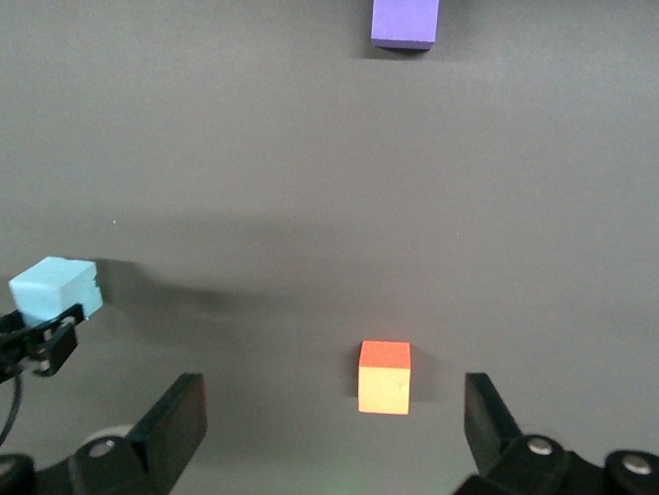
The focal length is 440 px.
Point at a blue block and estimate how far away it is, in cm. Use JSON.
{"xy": [55, 288], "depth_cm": 49.4}
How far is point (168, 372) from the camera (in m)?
0.614
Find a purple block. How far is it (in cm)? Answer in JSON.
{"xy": [406, 8], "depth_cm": 41.0}
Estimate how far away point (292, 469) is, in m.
0.636
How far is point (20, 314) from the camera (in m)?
0.500
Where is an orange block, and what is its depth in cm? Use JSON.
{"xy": [384, 376], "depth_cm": 51.7}
